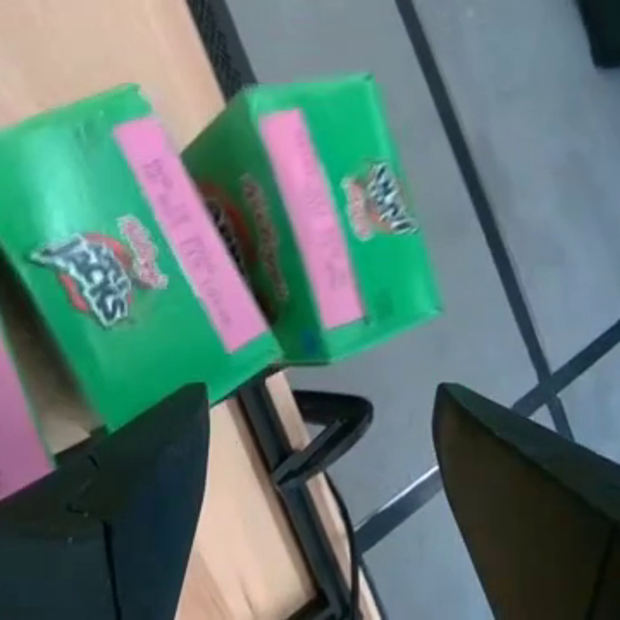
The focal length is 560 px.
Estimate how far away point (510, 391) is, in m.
1.768
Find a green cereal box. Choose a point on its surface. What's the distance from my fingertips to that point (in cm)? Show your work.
Where the fingertips would meet: at (326, 409), depth ≈ 10.9 cm
Green cereal box: at (76, 181), depth ≈ 11.0 cm
Forward = object depth − fingertip depth = 11.0 − 10.9 = 0.1 cm
Right of the fingertips ≈ -4.9 cm
Down from the fingertips ≈ -4.5 cm
Total distance = √(forward² + right² + down²) = √(0.1² + (-4.9)² + (-4.5)²) = 6.7 cm
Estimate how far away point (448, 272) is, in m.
1.682
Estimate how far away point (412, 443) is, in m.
1.558
